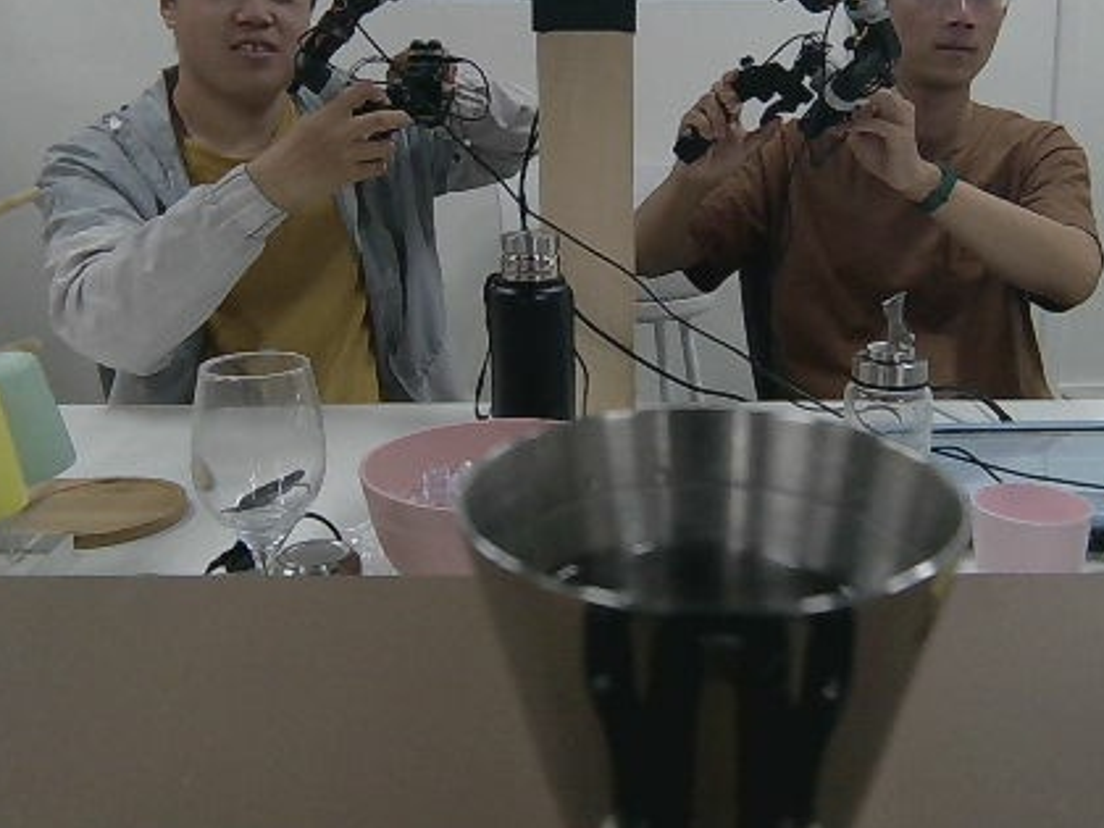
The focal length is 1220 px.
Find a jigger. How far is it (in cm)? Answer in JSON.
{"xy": [718, 582], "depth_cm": 19.0}
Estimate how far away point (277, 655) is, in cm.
54.7
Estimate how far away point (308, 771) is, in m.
0.459
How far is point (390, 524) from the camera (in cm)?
76.0
